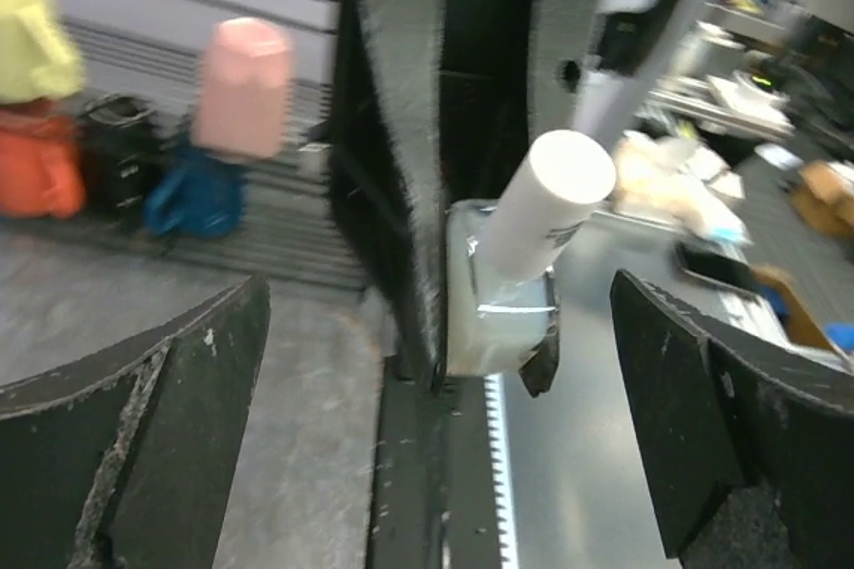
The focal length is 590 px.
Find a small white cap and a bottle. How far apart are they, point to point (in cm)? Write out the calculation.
Small white cap: at (563, 179), depth ≈ 10.2 cm
Bottle: at (503, 247), depth ≈ 11.9 cm
Difference in the image plane ≈ 1.5 cm
Depth difference = 11.9 - 10.2 = 1.7 cm
Distance = √(difference in the image plane² + depth difference²) = √(1.5² + 1.7²) = 2.3 cm
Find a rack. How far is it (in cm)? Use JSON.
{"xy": [287, 241], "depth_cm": 67.4}
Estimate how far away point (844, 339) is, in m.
1.812
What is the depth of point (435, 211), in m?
0.144
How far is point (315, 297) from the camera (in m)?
0.636
